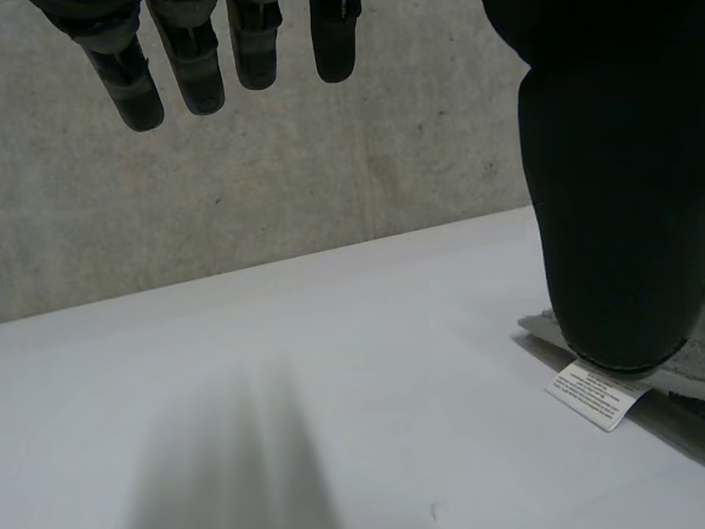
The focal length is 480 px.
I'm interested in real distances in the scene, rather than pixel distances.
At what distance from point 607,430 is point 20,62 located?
2.256 ft

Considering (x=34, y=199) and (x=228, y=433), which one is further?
(x=34, y=199)

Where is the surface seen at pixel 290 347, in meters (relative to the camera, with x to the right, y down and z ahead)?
(-0.051, 0.068, 0.392)

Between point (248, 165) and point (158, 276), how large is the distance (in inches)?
7.67

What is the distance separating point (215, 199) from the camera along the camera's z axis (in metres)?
0.65

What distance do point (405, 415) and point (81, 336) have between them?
389 millimetres

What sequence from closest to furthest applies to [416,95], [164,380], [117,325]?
[164,380] < [117,325] < [416,95]

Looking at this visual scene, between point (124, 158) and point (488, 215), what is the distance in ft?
1.77

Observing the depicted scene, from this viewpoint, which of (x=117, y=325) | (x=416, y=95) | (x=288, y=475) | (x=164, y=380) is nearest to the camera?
(x=288, y=475)

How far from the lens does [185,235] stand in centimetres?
64.9

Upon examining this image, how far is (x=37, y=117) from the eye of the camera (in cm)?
57.1

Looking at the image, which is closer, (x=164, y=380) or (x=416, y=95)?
(x=164, y=380)

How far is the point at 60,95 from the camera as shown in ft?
1.88

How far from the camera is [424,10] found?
0.67 metres

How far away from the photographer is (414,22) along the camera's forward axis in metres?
0.67

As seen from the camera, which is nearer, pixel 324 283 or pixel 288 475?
pixel 288 475

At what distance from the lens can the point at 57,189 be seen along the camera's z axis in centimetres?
59.4

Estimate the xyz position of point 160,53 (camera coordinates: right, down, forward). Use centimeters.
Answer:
(-24.0, -26.4, 59.3)

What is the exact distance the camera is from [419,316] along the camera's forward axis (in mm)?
412

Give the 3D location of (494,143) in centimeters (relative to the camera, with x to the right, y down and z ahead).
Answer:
(22.4, -19.1, 75.0)

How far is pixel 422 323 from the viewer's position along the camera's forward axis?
39.7cm

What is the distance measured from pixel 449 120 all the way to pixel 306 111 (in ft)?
0.72

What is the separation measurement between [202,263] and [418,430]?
0.48 m
